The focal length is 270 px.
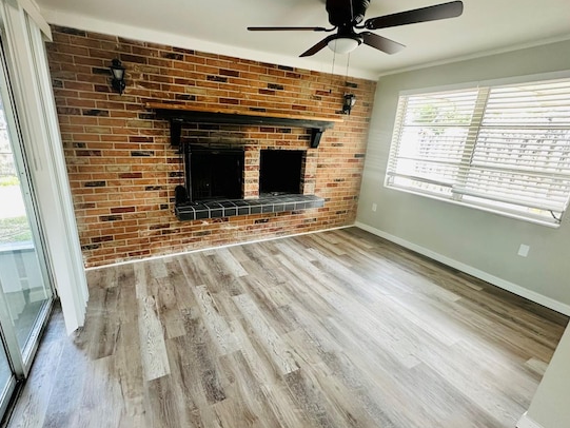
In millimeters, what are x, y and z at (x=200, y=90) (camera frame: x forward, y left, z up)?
(2745, 894, 1291)

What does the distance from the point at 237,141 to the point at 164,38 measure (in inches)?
46.3

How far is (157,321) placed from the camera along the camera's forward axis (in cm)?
193

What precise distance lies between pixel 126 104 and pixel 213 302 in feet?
6.54

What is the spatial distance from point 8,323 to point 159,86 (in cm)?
221

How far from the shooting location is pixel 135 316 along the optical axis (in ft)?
6.41

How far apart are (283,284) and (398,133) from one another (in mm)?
2659

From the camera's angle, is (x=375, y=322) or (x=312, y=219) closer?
(x=375, y=322)

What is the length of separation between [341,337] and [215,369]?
91cm

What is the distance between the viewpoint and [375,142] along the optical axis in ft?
13.3

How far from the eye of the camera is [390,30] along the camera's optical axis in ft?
7.69

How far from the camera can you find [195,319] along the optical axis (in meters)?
1.97

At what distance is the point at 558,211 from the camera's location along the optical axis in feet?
8.21

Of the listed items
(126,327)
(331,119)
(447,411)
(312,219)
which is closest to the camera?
(447,411)

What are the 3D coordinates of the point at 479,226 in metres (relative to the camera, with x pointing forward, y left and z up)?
(2.99, -2.07, -0.14)

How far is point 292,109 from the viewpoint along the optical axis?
11.0 feet

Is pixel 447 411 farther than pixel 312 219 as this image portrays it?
No

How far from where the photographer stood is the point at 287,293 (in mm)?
2412

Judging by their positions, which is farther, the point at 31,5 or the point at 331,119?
the point at 331,119

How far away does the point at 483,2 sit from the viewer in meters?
1.84

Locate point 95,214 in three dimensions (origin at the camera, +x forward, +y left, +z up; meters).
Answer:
(2.49, 1.88, -0.01)

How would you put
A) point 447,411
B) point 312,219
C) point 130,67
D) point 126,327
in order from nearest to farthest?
1. point 447,411
2. point 126,327
3. point 130,67
4. point 312,219

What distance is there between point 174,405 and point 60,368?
2.57 feet
